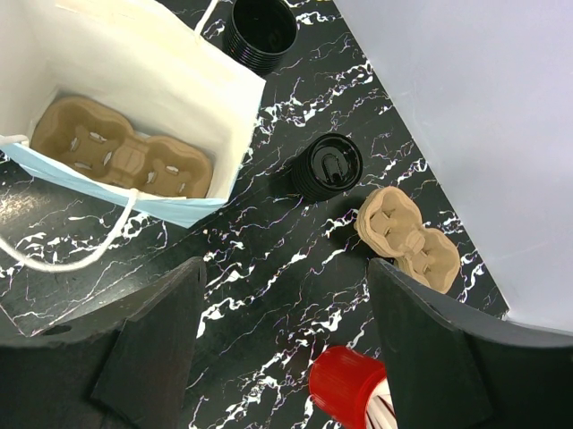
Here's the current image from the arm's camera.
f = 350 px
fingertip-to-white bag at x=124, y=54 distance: 0.300 meters.
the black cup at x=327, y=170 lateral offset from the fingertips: Right 0.060 meters.
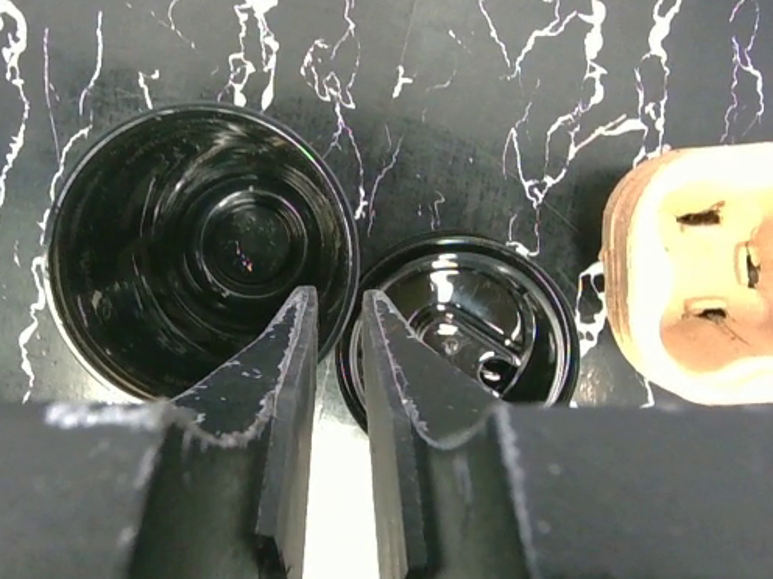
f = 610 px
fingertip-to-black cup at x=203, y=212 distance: 0.115 meters.
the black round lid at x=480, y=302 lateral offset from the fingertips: Right 0.054 meters.
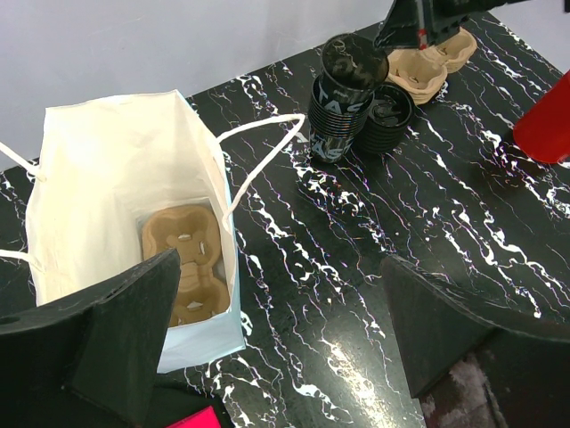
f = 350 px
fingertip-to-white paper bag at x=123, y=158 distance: 0.290 meters.
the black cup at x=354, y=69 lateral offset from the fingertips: Right 0.086 meters.
